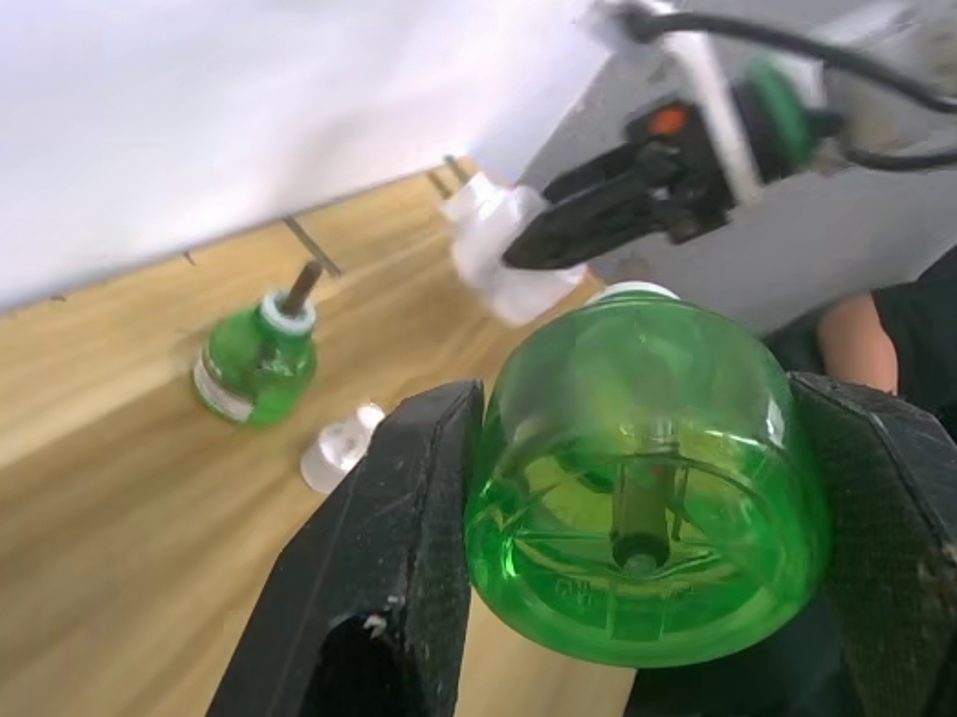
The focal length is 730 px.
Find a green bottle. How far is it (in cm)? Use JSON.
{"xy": [646, 510], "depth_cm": 8.0}
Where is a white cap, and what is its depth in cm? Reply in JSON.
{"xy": [341, 442], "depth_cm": 30.0}
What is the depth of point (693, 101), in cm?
27.8
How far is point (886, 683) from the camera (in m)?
0.071
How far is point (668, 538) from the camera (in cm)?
8.1
